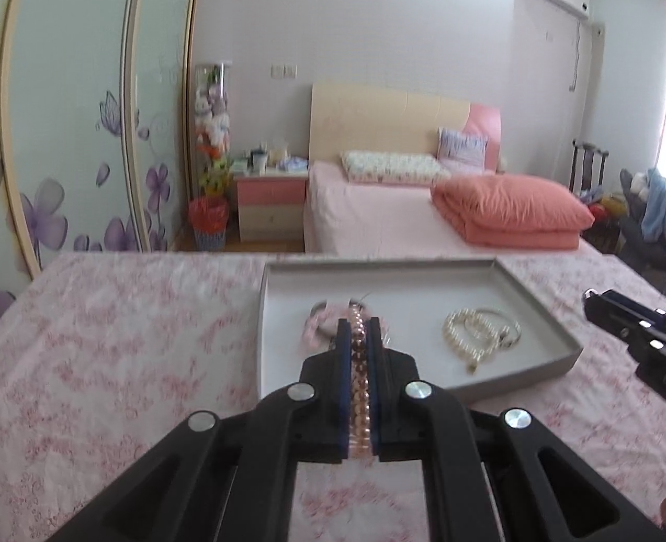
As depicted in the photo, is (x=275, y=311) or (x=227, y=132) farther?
(x=227, y=132)

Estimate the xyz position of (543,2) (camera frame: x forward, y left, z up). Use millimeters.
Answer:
(1597, -1805, 2341)

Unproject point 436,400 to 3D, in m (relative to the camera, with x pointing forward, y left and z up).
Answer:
(0.074, -0.025, -0.033)

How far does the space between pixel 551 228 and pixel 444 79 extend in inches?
58.85

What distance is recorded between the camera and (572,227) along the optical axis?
1.194m

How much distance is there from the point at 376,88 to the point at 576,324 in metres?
2.091

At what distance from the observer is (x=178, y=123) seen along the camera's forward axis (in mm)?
1798

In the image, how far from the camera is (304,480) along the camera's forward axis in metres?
0.199

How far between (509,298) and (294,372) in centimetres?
30.3

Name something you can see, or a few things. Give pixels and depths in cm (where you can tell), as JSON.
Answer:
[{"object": "pink floral cloth", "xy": [97, 354], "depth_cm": 27.2}, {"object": "pink nightstand", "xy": [270, 201], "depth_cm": 198.9}, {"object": "white pearl strand", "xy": [470, 335]}, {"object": "folded coral quilt", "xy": [510, 212], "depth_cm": 116.3}, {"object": "pink bead bracelet", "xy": [359, 379]}, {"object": "tray", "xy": [275, 327], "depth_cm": 34.3}]

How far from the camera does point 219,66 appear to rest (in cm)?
166.0

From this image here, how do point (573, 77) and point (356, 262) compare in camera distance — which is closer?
point (356, 262)

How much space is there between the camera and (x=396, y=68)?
1936 mm

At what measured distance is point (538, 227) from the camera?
118.4 centimetres

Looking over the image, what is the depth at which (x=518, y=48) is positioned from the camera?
6.093 feet

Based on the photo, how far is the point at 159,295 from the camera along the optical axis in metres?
0.374

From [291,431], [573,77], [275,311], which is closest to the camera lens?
[291,431]

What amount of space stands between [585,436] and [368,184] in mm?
1747
